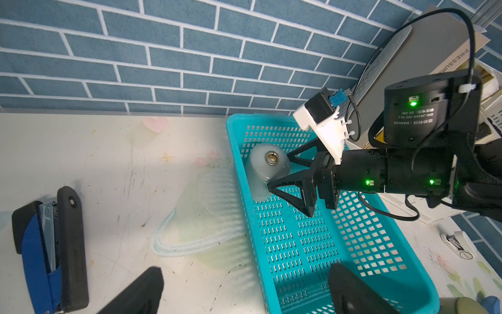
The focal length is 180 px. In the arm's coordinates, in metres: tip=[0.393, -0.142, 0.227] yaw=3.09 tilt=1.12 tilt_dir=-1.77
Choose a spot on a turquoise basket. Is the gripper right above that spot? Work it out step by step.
Turquoise basket: pixel (353, 237)
Spot straight below the gripper: (203, 292)
Offset right in the image ≈ 0.270 m
Offset up in the image ≈ 0.083 m
Image right, in the arm's axes = (cos(yaw), sin(yaw)) = (cos(3.09), sin(3.09)) = (-0.999, 0.052)
Image up, in the arm's axes = (-sin(yaw), cos(yaw)) = (-0.052, -0.999)
Move = offset right · image right + offset up · image up = 0.270 · (-0.999, 0.052) + 0.083 · (-0.052, -0.999) = (-0.274, -0.069) m
Goal = tip + move = (0.393, -0.142) + (-0.274, -0.069) = (0.119, -0.211) m
Distance to move = √((-0.274)² + (-0.069)²) = 0.283 m
Lined up (within 0.02 m)? 0.283 ≥ 0.02, so no
